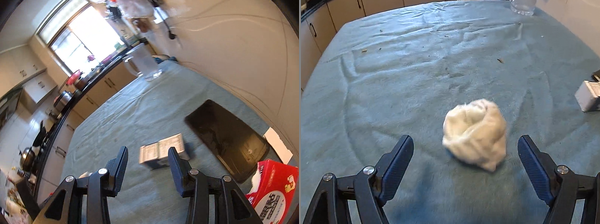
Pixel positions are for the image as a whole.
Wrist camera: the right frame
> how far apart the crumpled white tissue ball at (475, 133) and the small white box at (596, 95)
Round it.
0.19 m
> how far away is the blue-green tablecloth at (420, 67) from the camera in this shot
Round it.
0.24 m
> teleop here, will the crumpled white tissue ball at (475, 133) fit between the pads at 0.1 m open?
yes
